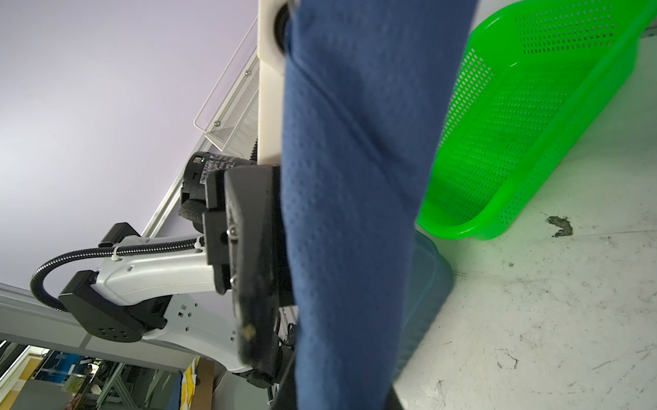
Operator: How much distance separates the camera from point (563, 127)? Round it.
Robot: 28 cm
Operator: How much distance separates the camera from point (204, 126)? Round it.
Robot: 65 cm
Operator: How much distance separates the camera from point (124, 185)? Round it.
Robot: 63 cm
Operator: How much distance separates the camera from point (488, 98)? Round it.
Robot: 49 cm
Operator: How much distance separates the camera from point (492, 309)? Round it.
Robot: 34 cm
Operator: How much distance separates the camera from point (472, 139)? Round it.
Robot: 48 cm
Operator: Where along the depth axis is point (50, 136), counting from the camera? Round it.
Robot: 56 cm
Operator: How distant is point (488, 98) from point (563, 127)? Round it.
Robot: 25 cm
